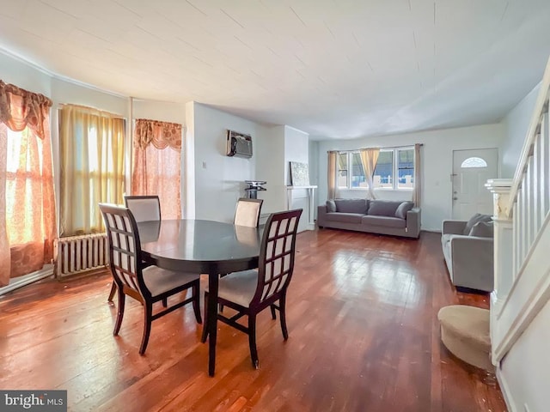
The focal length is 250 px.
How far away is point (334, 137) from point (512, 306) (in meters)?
6.18

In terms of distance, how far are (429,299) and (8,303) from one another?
4.09 meters

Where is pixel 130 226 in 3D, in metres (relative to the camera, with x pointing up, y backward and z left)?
(-0.13, -1.63, 0.93)

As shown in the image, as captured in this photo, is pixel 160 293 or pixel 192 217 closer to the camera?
pixel 160 293

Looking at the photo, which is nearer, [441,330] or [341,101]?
[441,330]

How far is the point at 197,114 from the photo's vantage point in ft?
13.4

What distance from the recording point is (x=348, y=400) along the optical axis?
4.45ft

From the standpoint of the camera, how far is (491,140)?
5469 millimetres

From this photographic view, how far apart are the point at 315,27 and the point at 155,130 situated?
2.83 m

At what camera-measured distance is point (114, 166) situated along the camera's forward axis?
359 cm

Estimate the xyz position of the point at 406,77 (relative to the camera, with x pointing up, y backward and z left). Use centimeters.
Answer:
(154, -305, -158)

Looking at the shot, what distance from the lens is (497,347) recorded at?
1.48 meters

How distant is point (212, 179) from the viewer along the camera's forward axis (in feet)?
14.5

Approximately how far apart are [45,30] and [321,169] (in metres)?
6.54

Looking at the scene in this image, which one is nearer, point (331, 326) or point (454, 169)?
point (331, 326)

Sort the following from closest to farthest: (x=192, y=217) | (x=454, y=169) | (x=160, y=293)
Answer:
(x=160, y=293) < (x=192, y=217) < (x=454, y=169)

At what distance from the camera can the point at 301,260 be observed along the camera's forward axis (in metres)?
3.89

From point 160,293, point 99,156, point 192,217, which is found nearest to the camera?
point 160,293

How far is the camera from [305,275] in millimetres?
3273

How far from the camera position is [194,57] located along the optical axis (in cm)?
259

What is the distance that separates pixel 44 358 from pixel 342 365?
1934 mm

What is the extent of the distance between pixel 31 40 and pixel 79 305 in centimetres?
245

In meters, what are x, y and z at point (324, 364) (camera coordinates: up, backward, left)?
(-1.02, -1.64, -0.32)
